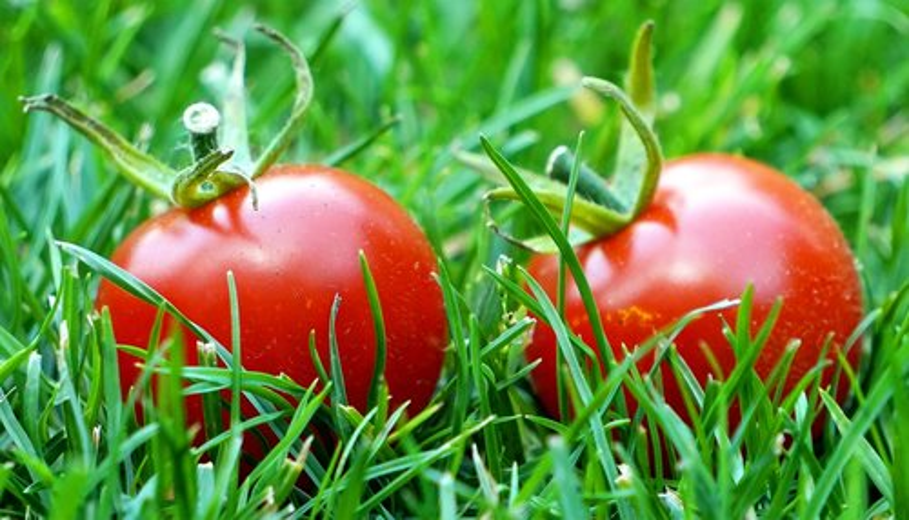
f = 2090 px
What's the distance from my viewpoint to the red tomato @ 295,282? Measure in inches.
7.8
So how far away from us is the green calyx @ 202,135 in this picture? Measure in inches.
8.0
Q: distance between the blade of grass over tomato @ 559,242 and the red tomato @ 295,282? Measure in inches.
1.0
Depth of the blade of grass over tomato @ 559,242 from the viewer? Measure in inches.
7.9
